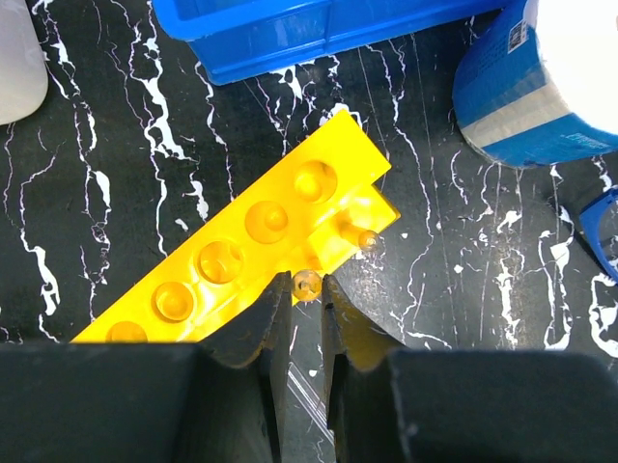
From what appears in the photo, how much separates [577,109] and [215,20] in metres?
0.18

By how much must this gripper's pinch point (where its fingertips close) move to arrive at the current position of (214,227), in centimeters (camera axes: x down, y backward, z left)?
(-2.3, -4.0, 4.6)

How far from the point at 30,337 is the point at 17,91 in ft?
0.58

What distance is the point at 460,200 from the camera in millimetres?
283

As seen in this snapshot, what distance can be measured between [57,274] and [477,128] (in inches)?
12.66

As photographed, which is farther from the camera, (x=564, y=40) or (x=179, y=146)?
(x=179, y=146)

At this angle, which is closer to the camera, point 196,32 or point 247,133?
point 196,32

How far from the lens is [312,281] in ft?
0.52

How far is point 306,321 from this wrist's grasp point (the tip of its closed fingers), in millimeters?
144

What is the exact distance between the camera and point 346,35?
0.25 metres

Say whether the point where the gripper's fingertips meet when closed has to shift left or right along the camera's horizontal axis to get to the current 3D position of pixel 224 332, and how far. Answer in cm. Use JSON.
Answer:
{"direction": "left", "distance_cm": 1.8}

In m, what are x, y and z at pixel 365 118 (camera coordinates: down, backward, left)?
(-0.087, -0.278, -0.041)

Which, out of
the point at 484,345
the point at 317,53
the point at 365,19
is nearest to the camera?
the point at 365,19

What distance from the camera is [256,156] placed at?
278 mm

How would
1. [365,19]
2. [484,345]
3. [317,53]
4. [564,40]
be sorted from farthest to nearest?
[484,345] > [317,53] > [365,19] > [564,40]

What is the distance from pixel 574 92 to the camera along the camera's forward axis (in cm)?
17.5

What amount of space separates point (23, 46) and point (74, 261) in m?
0.15

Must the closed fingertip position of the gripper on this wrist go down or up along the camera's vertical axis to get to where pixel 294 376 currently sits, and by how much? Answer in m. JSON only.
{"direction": "down", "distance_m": 0.089}

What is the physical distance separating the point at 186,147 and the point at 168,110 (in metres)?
0.03

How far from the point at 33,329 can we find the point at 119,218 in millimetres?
108

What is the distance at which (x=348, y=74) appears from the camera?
0.28m

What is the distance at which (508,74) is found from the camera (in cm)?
20.2

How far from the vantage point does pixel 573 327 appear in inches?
11.41

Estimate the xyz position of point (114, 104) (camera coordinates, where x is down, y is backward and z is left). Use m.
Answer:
(-0.096, -0.274, 0.144)

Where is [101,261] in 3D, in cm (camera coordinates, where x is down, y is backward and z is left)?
(2.0, -28.0, 15.6)

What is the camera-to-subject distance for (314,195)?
7.63 inches
